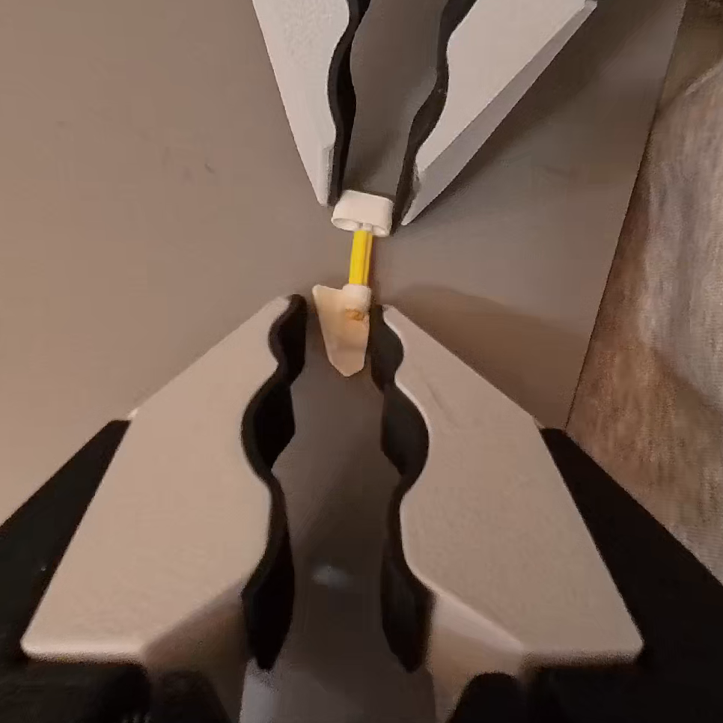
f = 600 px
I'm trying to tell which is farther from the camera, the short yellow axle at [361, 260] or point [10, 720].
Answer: Of the pair the short yellow axle at [361, 260] and point [10, 720], the one farther out is the short yellow axle at [361, 260].
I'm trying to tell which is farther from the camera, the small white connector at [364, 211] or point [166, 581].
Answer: Of the pair the small white connector at [364, 211] and point [166, 581], the one farther out is the small white connector at [364, 211].
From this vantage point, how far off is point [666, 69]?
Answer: The camera is separated from point [666, 69] by 18.7 centimetres.
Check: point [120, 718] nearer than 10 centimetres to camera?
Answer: yes
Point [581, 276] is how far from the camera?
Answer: The depth of point [581, 276] is 16.8 centimetres.
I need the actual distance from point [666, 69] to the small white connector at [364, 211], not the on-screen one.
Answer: The distance of point [666, 69] from the small white connector at [364, 211] is about 10.9 centimetres.
